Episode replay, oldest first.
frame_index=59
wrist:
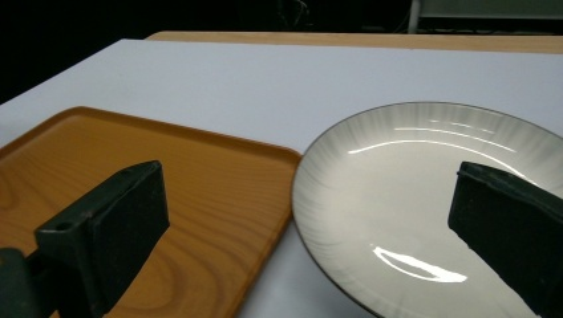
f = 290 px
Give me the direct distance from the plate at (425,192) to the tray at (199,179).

0.187 m

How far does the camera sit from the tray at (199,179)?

0.262 m

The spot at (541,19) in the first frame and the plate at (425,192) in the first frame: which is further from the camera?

the spot at (541,19) in the first frame

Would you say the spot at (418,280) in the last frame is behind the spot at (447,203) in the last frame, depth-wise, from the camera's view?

no

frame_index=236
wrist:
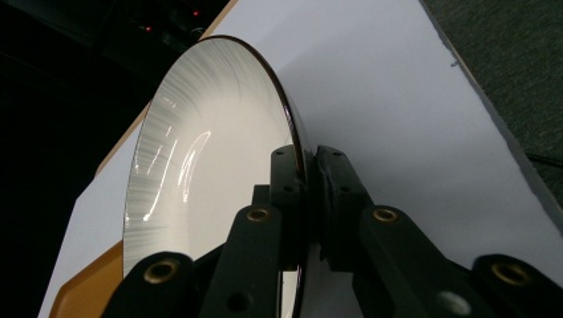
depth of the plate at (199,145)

0.195 m

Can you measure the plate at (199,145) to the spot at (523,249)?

0.172 m

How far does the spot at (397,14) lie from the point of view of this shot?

0.154 m

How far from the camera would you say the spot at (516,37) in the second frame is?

0.717 m

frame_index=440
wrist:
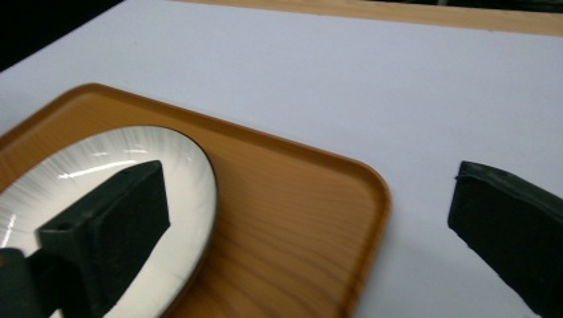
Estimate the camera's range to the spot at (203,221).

0.192 m

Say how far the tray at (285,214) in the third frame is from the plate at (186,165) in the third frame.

0.084 m

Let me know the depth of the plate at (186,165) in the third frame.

0.218 m

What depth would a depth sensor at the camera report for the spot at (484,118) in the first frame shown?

0.216 m

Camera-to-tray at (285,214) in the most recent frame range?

0.203 m

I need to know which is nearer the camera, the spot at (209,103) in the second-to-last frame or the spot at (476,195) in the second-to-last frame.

the spot at (476,195) in the second-to-last frame

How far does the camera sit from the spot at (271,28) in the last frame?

0.386 m

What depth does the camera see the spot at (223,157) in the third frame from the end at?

0.278 m

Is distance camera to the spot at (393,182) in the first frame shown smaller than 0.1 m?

no

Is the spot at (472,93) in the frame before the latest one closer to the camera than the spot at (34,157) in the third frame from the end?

yes

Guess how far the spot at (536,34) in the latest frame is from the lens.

0.303 m

